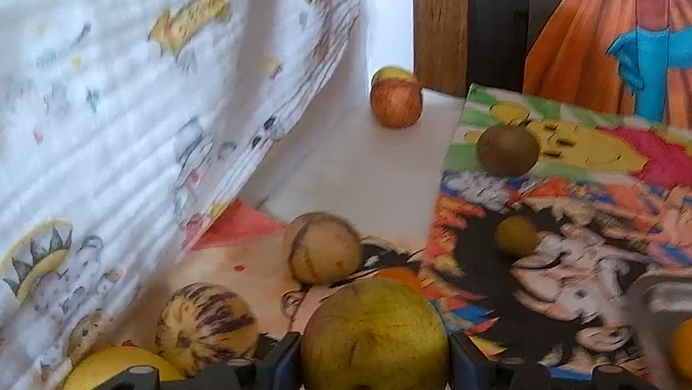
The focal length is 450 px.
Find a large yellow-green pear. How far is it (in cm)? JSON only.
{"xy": [374, 353], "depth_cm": 11.5}
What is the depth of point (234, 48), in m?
0.23
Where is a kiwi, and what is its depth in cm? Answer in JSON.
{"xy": [508, 149], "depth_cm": 37.9}
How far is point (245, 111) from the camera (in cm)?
28.4
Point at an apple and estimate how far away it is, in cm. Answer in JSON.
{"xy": [397, 102], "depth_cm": 49.3}
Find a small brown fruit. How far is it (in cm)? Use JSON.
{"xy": [517, 234], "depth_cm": 29.1}
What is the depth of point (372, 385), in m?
0.11
